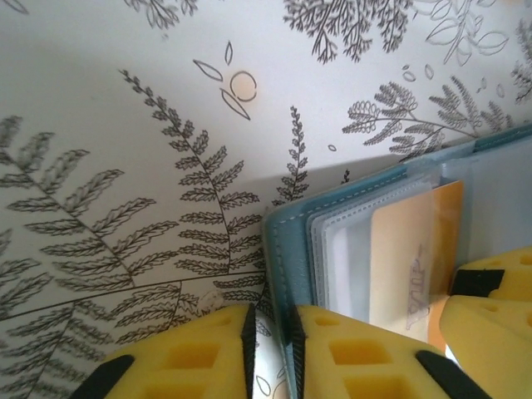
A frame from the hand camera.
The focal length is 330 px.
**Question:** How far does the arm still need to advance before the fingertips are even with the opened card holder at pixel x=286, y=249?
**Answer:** 0.2 in

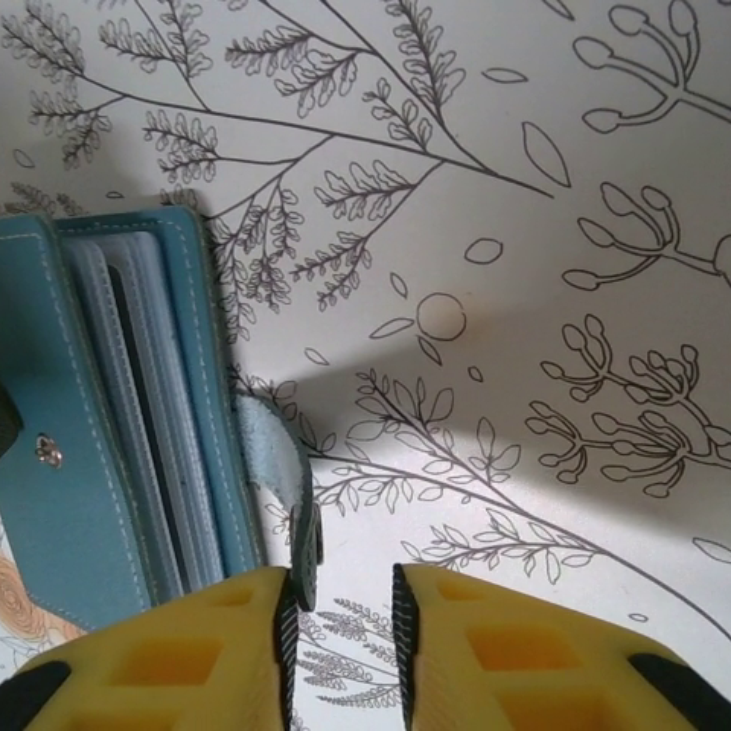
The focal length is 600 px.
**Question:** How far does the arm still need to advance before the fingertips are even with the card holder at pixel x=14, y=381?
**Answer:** 1.9 in

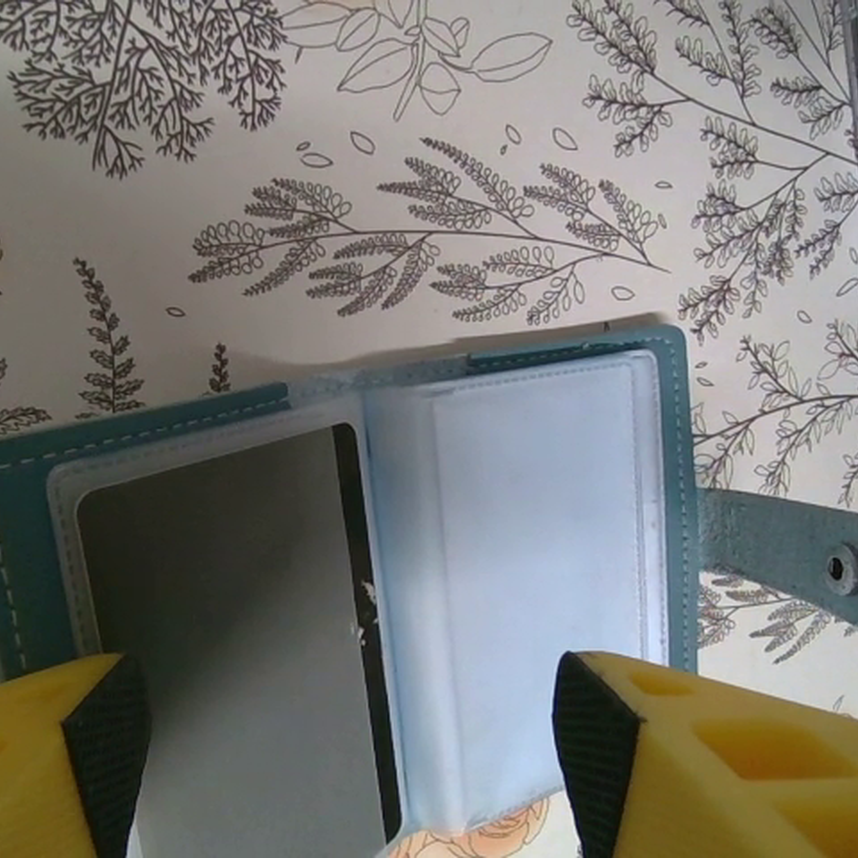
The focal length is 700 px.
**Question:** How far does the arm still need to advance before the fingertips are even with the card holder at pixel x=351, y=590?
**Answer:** 1.3 in

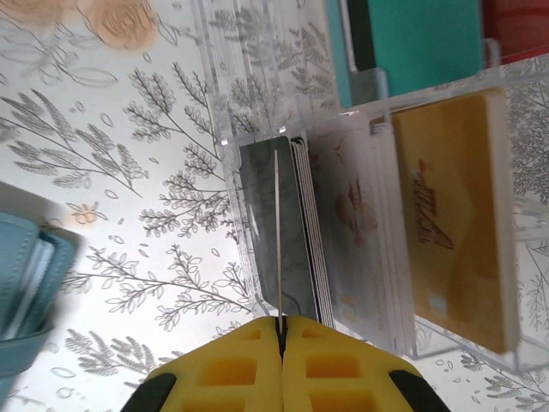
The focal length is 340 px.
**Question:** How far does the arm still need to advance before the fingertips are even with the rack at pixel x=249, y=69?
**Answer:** 4.8 in

